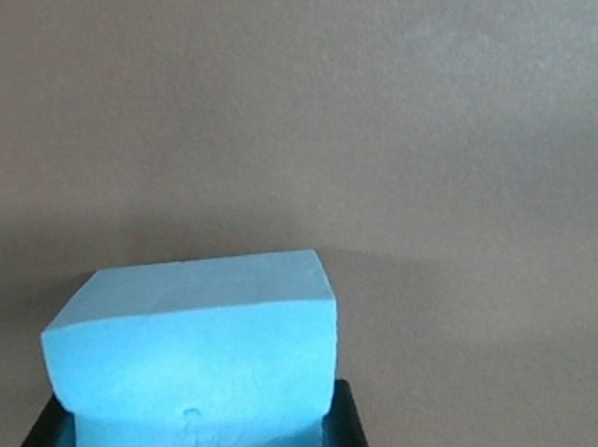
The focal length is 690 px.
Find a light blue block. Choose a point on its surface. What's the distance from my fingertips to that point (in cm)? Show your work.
Where the fingertips would meet: at (203, 412), depth: about 16.4 cm
Light blue block: at (191, 371), depth: about 13.4 cm
Ahead = object depth - fingertip depth = 13.4 - 16.4 = -3.0 cm
Right of the fingertips: about 0.0 cm
Down from the fingertips: about -1.9 cm
Distance = sqrt(ahead^2 + right^2 + down^2) = sqrt((-3.0)^2 + 0.0^2 + (-1.9)^2) = 3.6 cm
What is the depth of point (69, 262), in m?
0.204
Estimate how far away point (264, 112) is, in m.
0.199
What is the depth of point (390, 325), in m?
0.200
